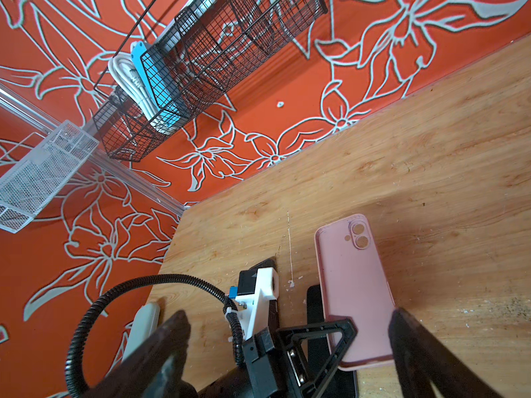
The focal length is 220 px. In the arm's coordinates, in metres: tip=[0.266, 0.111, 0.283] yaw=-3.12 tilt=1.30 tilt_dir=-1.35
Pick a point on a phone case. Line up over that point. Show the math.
Phone case: at (342, 263)
Going straight down, the gripper lands at: (432, 389)
Offset right in the picture ≈ -0.016 m
Offset up in the picture ≈ 0.076 m
Picture right, in the arm's axes = (cos(yaw), sin(yaw)) = (cos(-3.12), sin(-3.12)) = (-1.000, -0.022)
Picture up, in the arm's axes = (-sin(yaw), cos(yaw)) = (0.022, -1.000)
Move = offset right × picture right + offset up × picture up = -0.016 × (-1.000, -0.022) + 0.076 × (0.022, -1.000) = (0.018, -0.076) m
New position = tip + move = (0.266, 0.111) + (0.018, -0.076) = (0.284, 0.035) m
Length of the move = √(0.018² + (-0.076)²) = 0.078 m
Lined up before moving (within 0.02 m)? 0.078 ≥ 0.02, so no
